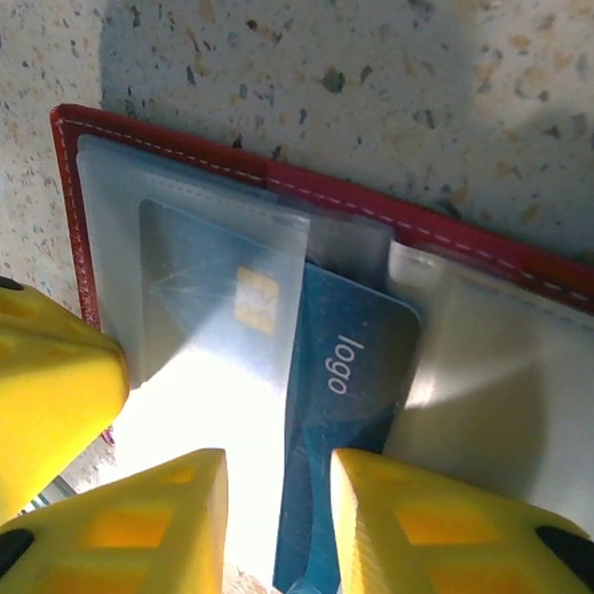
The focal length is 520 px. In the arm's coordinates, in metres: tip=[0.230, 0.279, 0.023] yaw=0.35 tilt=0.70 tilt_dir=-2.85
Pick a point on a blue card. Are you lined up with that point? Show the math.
Blue card: pixel (349, 354)
Where the gripper would land if lowered straight down: (298, 458)
Error right in the image ≈ 0.010 m
Error up in the image ≈ 0.026 m
Image right, in the arm's axes = (cos(yaw), sin(yaw)) = (cos(0.35), sin(0.35)) = (0.939, 0.343)
Image up, in the arm's axes = (-sin(yaw), cos(yaw)) = (-0.343, 0.939)
Move = error right × image right + error up × image up = 0.010 × (0.939, 0.343) + 0.026 × (-0.343, 0.939) = (0.000, 0.028) m
Goal = tip + move = (0.230, 0.279) + (0.000, 0.028) = (0.230, 0.307) m
Distance to move = √(0.000² + 0.028²) = 0.028 m
Lined up (within 0.02 m)? 0.028 ≥ 0.02, so no
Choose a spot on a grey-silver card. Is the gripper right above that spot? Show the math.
Grey-silver card: pixel (223, 288)
Where the gripper would land if lowered straight down: (298, 458)
Error right in the image ≈ -0.017 m
Error up in the image ≈ 0.031 m
Image right, in the arm's axes = (cos(yaw), sin(yaw)) = (cos(0.35), sin(0.35)) = (0.939, 0.343)
Image up, in the arm's axes = (-sin(yaw), cos(yaw)) = (-0.343, 0.939)
Move = error right × image right + error up × image up = -0.017 × (0.939, 0.343) + 0.031 × (-0.343, 0.939) = (-0.027, 0.023) m
Goal = tip + move = (0.230, 0.279) + (-0.027, 0.023) = (0.203, 0.302) m
Distance to move = √((-0.027)² + 0.023²) = 0.035 m
Lined up (within 0.02 m)? 0.035 ≥ 0.02, so no
